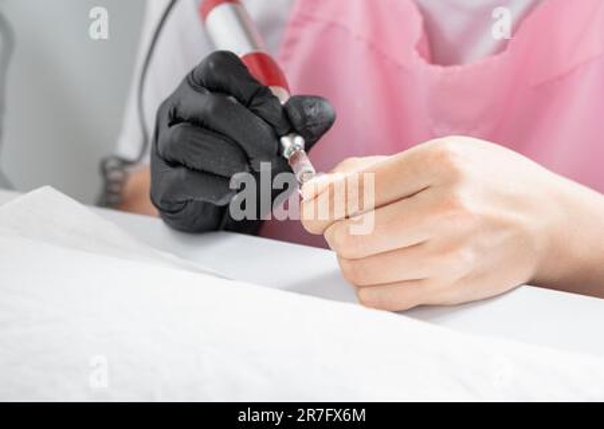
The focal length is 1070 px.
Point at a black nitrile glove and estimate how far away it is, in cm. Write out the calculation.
Position in the image: (222, 141)
Edge pixels: (157, 208), (270, 91)
Apparent size = √((270 − 157)² + (208 − 91)²) = 163 px
True size ≈ 8.5 cm
Distance = focal length × true size ÷ apparent size = 1070 × 8.5 ÷ 163 = 55.8 cm
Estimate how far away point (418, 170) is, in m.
0.49
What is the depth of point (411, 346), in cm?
38.8
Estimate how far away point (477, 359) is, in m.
0.38
